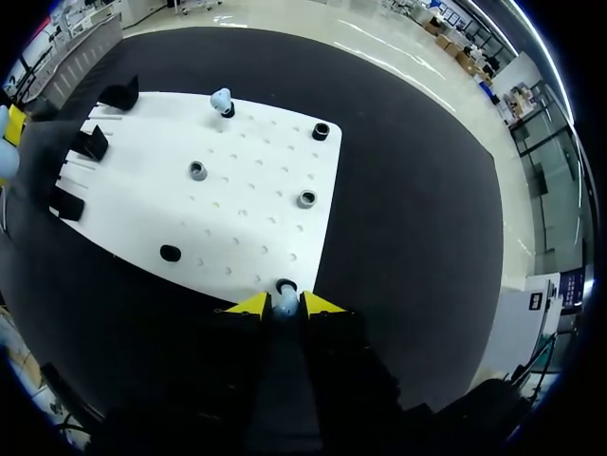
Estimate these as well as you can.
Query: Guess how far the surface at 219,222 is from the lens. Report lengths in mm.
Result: 131 mm.
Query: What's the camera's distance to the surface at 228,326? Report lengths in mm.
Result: 74 mm.
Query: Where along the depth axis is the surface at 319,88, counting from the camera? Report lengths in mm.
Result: 181 mm.
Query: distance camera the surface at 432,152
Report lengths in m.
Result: 0.20 m.
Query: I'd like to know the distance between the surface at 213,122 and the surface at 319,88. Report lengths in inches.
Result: 5 in.
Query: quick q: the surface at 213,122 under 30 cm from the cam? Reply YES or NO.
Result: YES.
